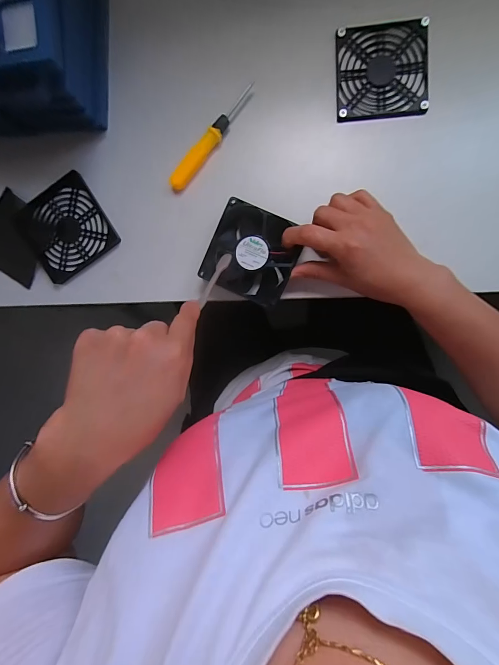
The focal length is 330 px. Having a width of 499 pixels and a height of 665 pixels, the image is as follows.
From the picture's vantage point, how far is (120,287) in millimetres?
394

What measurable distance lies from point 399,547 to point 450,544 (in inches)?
1.07

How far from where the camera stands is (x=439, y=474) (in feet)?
0.701

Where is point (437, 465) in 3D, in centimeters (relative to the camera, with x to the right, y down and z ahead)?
(12.4, 8.8, 21.6)

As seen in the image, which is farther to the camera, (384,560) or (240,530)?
(240,530)

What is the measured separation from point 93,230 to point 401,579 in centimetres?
42.6

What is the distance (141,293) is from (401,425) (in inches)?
12.33

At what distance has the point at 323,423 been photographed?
24.9cm

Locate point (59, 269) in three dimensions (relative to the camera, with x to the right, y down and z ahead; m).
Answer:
(-0.229, -0.076, 0.397)

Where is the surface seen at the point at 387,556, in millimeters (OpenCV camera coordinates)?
(74, 119, 175)

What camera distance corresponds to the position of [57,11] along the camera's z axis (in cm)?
28.1

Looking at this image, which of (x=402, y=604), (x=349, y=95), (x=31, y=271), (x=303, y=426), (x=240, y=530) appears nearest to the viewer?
(x=402, y=604)

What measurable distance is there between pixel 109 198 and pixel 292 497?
0.367 metres

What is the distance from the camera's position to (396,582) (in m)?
0.164

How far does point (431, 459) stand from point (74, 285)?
403 millimetres

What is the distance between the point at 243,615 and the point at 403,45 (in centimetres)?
49.6

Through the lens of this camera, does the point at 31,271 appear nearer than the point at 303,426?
No

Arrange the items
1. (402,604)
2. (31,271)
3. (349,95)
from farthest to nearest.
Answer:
(31,271) → (349,95) → (402,604)

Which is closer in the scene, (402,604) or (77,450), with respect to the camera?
(402,604)

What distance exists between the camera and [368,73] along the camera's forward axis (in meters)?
0.343

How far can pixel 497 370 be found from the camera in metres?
0.313

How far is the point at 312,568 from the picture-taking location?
17.3 centimetres

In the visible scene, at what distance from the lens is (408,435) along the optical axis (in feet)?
0.755
